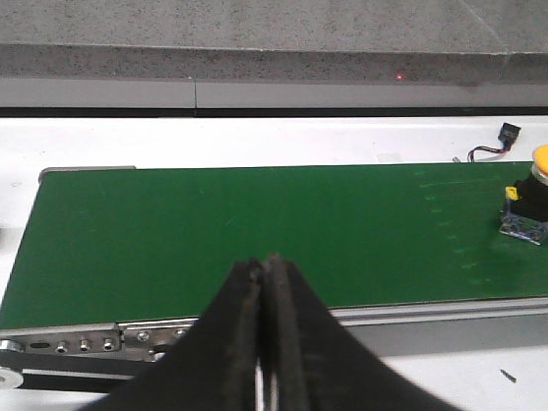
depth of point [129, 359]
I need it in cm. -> The depth is 33.0 centimetres.
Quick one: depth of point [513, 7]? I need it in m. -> Estimated at 0.690 metres.
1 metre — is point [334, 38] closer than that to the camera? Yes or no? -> Yes.
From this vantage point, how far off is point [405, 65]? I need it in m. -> 0.573 metres or so.
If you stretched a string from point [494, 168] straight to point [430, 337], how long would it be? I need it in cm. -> Approximately 16.8 centimetres.
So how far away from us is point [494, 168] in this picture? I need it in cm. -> I'd say 45.4 centimetres.
